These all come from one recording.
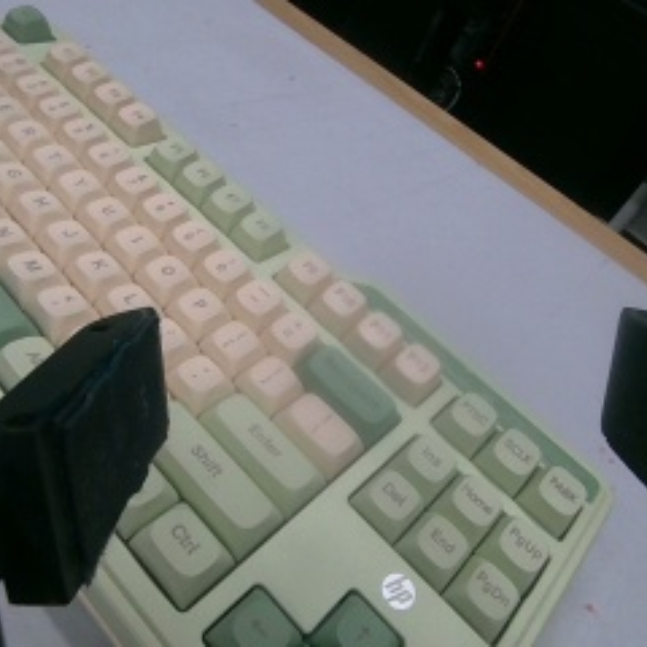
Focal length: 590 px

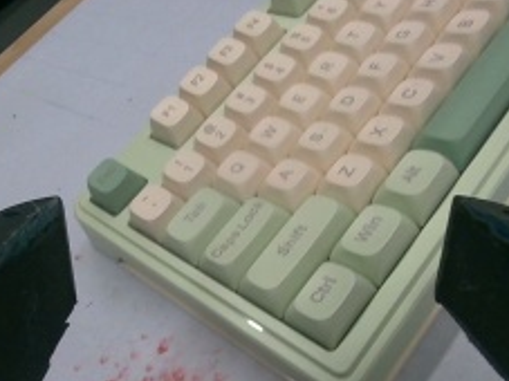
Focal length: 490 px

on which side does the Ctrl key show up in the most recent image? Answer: right
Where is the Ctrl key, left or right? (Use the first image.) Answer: left
